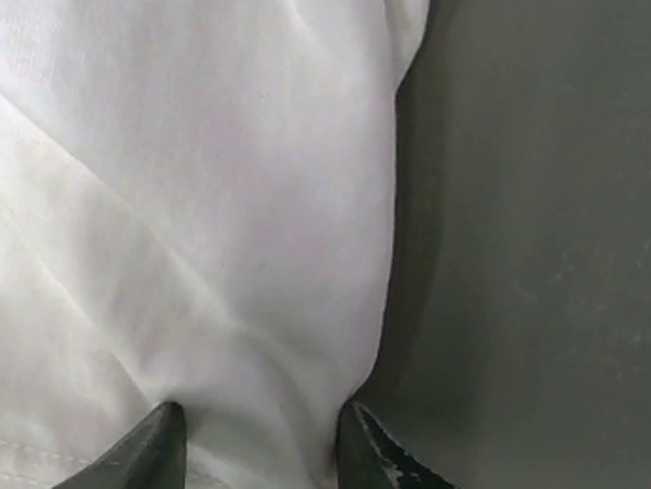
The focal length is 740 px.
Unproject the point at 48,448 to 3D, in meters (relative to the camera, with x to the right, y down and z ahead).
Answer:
(-0.057, 0.042, 0.145)

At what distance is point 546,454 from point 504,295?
0.032 meters

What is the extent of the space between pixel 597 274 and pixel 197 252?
0.072 metres

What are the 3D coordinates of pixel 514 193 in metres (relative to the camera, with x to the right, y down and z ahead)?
(0.034, -0.009, 0.138)

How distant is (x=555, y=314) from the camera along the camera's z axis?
139mm

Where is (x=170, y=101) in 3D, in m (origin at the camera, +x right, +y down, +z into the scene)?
(-0.026, -0.024, 0.127)

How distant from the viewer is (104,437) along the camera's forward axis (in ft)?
0.468

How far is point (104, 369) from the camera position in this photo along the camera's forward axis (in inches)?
5.56

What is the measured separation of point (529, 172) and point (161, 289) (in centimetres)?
7.0

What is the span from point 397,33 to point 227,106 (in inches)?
1.26

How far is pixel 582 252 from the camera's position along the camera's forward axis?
0.448 feet

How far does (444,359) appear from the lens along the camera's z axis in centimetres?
14.4

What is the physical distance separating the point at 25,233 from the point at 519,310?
96 millimetres

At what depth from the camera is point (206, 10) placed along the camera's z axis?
0.413ft

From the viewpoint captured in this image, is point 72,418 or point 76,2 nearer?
point 76,2

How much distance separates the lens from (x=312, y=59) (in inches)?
4.98

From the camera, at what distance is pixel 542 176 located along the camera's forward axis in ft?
0.448

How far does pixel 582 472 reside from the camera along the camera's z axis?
5.55 inches

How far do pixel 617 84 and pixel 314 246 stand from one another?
59 mm
